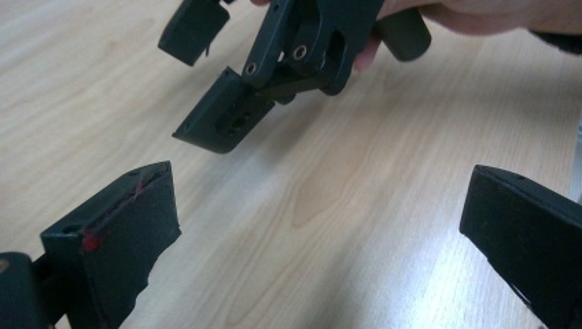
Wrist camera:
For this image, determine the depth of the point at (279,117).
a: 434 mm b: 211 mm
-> b: 211 mm
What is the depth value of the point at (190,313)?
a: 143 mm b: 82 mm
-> a: 143 mm
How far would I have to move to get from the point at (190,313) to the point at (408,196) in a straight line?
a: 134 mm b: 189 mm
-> a: 134 mm
